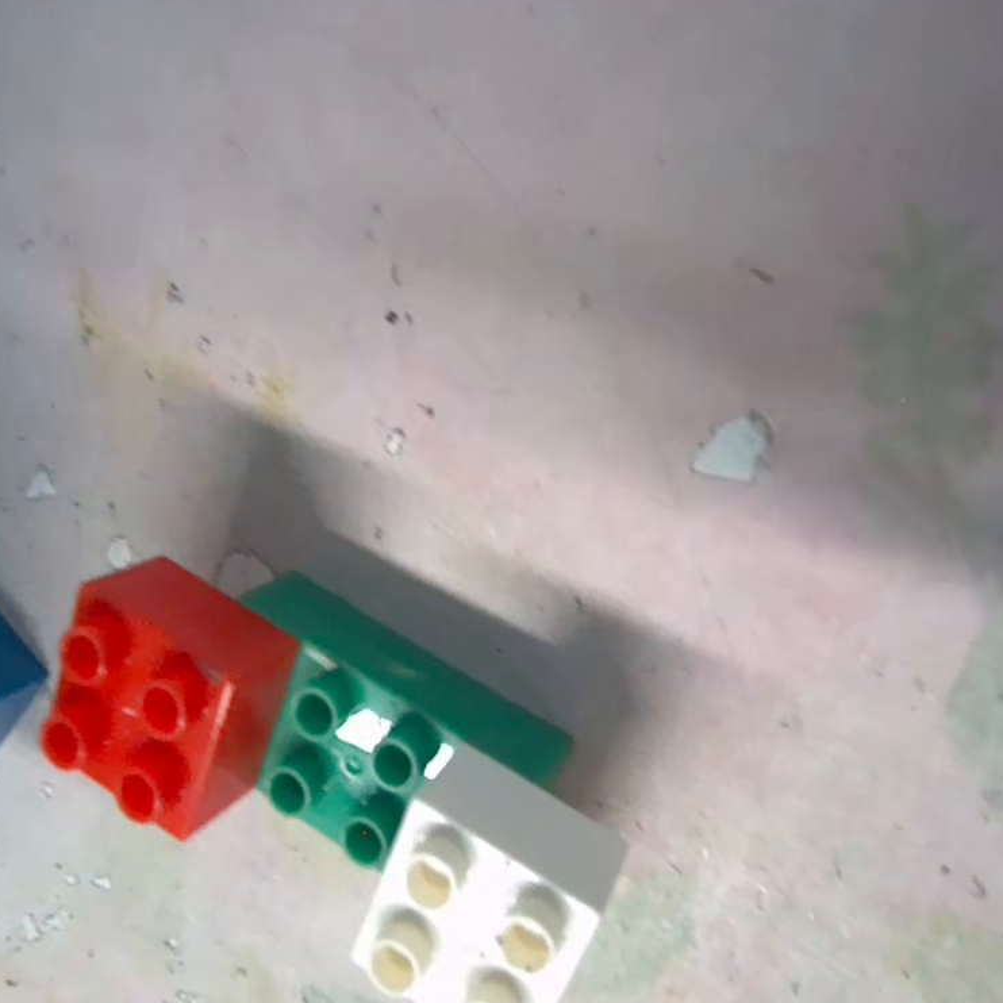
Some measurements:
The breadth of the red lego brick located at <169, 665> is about 1.5 in.
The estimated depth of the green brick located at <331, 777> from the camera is 6.4 in.
